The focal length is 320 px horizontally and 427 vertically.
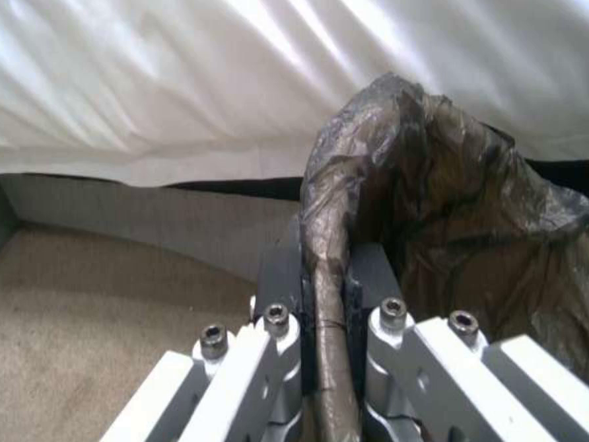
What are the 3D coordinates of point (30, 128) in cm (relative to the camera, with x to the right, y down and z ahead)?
(-30.4, -8.0, 35.9)

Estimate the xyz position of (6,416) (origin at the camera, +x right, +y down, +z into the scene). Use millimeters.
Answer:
(-417, 213, 448)

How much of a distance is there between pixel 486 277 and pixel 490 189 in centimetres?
3.9

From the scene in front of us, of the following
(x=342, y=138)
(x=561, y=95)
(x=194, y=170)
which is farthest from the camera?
(x=194, y=170)

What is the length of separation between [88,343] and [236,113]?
0.422 metres

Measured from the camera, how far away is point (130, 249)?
0.655 meters

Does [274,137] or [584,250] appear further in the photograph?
[274,137]

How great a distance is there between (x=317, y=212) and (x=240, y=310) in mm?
494

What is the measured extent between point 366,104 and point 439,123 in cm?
3.7

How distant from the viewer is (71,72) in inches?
12.66

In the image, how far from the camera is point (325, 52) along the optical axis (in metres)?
0.292

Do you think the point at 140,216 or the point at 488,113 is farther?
the point at 140,216

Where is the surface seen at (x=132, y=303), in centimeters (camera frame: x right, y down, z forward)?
(-29.8, 11.4, 58.0)

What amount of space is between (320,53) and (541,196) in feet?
0.633

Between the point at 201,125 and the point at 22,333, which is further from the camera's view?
the point at 22,333

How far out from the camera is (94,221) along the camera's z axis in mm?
643

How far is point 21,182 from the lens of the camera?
611mm

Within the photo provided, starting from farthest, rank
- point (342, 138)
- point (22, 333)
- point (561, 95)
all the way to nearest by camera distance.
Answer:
point (22, 333)
point (561, 95)
point (342, 138)

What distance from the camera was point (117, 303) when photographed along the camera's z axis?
577 millimetres

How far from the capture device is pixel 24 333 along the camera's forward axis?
527 millimetres

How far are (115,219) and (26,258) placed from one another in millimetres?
189

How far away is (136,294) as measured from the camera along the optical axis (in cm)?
59.2

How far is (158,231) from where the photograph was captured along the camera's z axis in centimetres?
63.1
